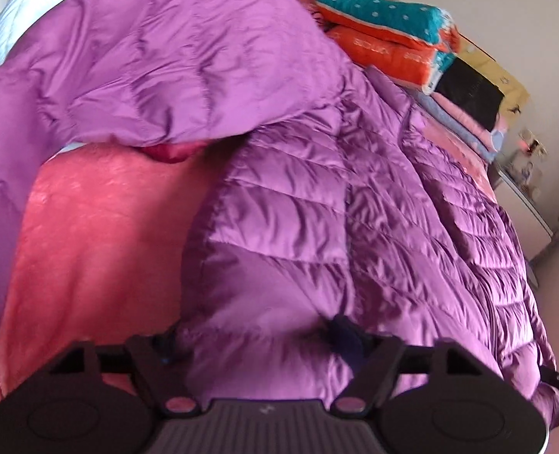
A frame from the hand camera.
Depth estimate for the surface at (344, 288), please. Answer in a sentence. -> It's 16.6 cm away.
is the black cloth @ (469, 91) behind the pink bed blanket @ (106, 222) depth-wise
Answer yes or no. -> Yes
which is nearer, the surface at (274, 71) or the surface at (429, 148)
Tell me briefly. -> Going with the surface at (274, 71).
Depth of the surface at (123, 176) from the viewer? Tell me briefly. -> Close to 19.8 cm.
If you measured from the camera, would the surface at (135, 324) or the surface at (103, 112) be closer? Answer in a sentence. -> That would be the surface at (135, 324).
